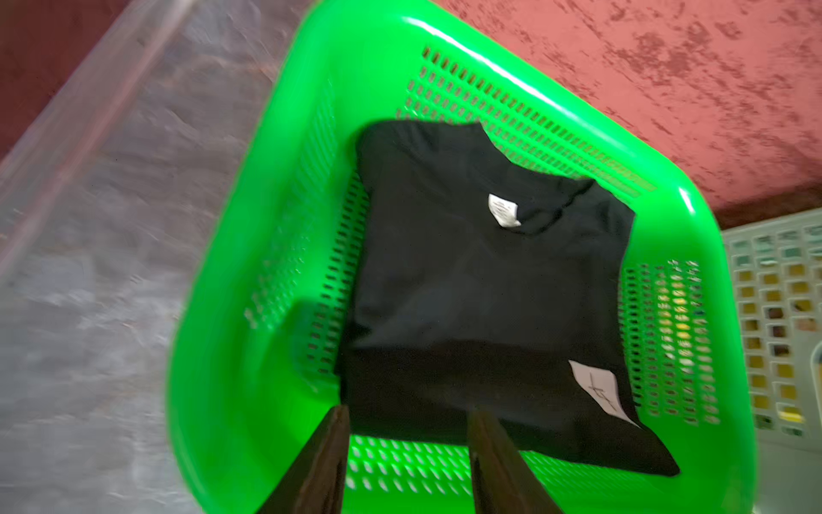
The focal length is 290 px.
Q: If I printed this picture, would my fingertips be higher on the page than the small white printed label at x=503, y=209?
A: No.
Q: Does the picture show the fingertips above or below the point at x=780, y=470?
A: Above.
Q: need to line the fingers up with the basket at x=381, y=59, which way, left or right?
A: Left.
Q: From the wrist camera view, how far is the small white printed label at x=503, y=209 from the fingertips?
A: Around 0.213m.
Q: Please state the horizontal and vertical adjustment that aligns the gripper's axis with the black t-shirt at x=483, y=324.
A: Right 0.063m, then down 0.068m.
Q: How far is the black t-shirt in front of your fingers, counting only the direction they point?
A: Around 0.126m.
